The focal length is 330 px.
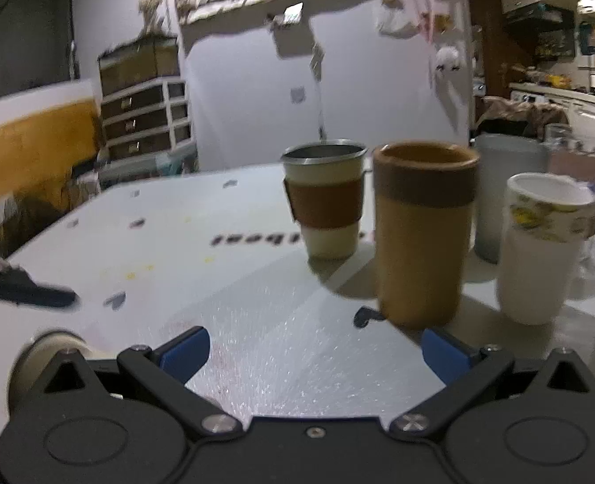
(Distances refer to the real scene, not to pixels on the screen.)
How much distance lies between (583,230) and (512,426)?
0.555ft

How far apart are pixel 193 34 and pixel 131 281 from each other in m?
1.186

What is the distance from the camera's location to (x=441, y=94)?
1035 mm

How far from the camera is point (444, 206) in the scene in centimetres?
17.1

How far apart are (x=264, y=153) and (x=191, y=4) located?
707 millimetres

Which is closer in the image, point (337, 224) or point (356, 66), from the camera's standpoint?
point (337, 224)

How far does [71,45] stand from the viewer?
1115 mm

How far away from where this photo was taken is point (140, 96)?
1033 millimetres

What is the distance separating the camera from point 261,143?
126.9 cm

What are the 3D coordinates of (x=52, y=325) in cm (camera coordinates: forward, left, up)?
(26.9, 26.0, -8.5)

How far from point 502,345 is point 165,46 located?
4.446 feet

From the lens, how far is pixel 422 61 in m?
0.994

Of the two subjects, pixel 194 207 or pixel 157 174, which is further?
pixel 157 174

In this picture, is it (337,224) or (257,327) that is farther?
(337,224)

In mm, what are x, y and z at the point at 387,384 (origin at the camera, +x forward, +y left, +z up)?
(180, -53, -86)

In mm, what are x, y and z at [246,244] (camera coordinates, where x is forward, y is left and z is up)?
(374, 58, -2)

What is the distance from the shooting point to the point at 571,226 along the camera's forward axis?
14.1cm

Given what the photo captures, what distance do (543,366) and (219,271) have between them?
0.300m

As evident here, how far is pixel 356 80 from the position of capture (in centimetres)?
108.5

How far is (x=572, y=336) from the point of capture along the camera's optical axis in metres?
0.169

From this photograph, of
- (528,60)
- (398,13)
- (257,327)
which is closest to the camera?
(257,327)

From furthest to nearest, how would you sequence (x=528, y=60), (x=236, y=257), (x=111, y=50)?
(x=528, y=60)
(x=111, y=50)
(x=236, y=257)

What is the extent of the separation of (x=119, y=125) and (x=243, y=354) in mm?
1217
